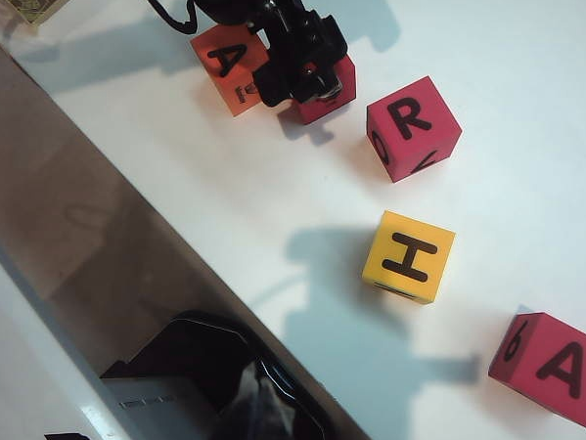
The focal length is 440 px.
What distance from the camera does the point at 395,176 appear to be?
13.86 inches

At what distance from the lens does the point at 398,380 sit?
1.090 feet

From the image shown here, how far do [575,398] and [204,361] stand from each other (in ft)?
2.948

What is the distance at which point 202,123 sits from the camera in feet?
1.330

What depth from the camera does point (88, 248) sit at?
4.120 feet

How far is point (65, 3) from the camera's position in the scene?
45.9cm

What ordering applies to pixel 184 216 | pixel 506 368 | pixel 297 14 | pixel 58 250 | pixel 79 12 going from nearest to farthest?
1. pixel 297 14
2. pixel 506 368
3. pixel 184 216
4. pixel 79 12
5. pixel 58 250

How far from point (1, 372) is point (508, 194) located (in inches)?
17.80

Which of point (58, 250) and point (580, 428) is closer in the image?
point (580, 428)

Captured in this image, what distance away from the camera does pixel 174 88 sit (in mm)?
418

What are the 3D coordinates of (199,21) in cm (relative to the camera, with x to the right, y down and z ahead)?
(-9.0, -19.1, 43.1)

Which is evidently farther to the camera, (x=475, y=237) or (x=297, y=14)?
(x=475, y=237)

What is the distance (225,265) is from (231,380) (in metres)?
0.750

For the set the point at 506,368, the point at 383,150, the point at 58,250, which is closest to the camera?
the point at 506,368

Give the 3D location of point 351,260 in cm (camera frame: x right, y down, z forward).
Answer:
(4.7, 3.3, 35.7)

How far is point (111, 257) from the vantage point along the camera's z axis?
1242mm

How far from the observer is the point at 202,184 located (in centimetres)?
39.2

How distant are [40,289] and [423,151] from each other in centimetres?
124.6

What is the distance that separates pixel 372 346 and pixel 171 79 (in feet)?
0.979

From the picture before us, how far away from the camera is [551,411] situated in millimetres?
288

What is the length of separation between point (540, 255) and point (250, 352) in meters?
0.822

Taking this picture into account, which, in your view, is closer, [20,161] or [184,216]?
[184,216]

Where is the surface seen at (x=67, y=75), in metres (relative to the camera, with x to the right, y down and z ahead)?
(-0.219, -0.140, 0.439)
